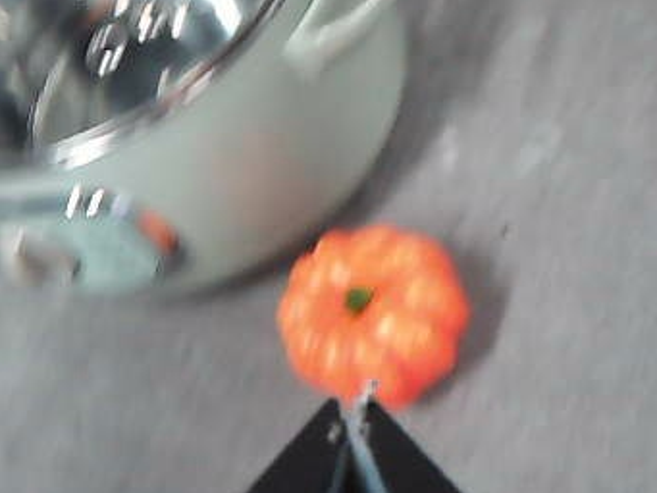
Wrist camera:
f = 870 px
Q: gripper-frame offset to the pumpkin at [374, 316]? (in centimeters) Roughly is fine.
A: right by 1, down by 8 and forward by 21
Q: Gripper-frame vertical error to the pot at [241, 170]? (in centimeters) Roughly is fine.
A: down by 3
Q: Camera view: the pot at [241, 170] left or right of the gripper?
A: left
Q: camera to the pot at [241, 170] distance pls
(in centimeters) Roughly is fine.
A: 38
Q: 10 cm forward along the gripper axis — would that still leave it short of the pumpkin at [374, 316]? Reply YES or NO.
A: YES
